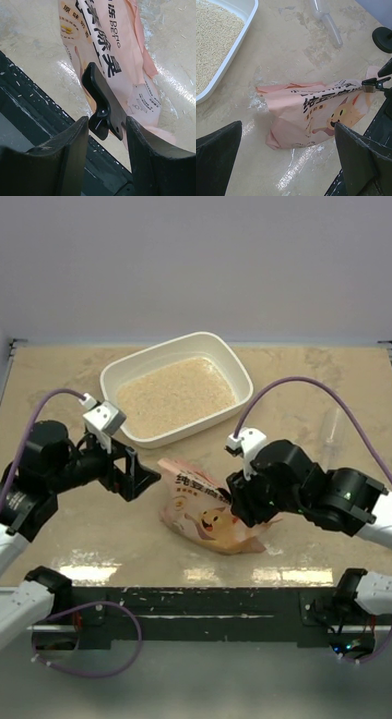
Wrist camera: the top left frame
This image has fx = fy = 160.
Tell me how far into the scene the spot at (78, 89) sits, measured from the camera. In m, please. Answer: Approximately 0.354 meters.
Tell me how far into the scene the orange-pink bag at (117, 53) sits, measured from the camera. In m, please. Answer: Approximately 0.186 meters.
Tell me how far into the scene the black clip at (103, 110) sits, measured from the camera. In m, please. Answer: Approximately 0.145 meters.
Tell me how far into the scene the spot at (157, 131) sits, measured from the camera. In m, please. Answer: Approximately 0.182 meters.
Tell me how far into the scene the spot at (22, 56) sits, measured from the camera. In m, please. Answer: Approximately 0.374 meters.
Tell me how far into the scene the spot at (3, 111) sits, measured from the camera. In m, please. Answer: Approximately 0.391 meters.
